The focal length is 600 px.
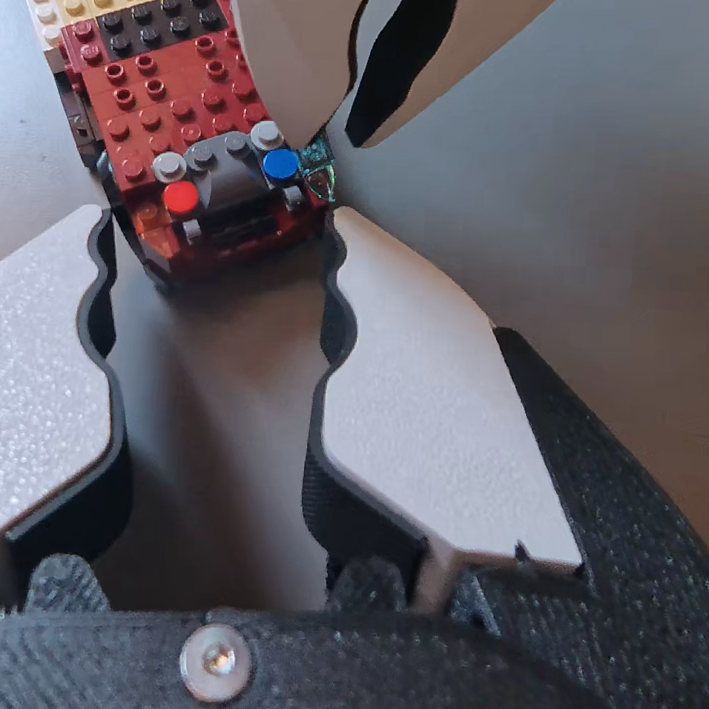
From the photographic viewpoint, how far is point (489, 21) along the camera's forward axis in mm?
100

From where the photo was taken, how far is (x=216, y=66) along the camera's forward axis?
136 mm

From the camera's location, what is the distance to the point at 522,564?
71mm

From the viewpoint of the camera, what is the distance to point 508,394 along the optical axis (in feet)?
0.295

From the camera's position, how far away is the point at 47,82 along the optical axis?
0.506ft

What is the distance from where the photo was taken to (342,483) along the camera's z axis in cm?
7.4

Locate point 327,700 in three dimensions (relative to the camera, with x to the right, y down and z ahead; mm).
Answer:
(-3, 27, 54)

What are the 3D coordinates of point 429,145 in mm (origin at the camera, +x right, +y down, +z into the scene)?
(20, -61, 173)

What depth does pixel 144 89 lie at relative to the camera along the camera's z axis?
0.131 m

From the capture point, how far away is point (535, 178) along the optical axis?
0.579ft

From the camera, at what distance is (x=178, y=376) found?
0.145 meters

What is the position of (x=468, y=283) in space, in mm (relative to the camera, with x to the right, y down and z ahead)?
(28, -20, 165)

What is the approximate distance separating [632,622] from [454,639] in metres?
0.020
